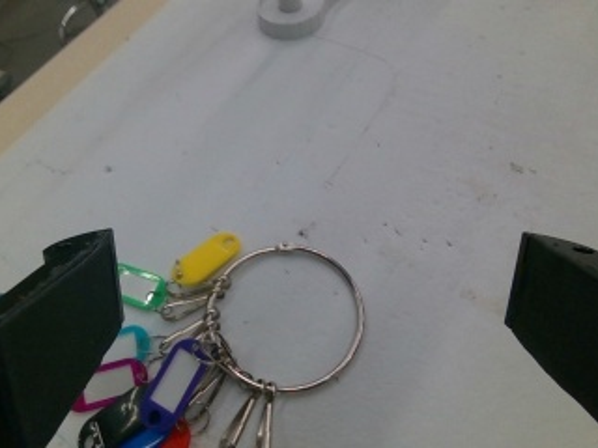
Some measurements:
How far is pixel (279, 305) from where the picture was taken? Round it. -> ~24cm.
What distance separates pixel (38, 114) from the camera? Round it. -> ~33cm.
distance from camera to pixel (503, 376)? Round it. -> ~21cm.
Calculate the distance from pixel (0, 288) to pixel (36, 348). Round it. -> ~25cm.
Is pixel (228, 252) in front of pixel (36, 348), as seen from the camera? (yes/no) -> No.
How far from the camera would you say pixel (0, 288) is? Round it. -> ~25cm.
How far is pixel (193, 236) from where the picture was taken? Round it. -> ~26cm.
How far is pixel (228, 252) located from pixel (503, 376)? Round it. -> ~16cm.
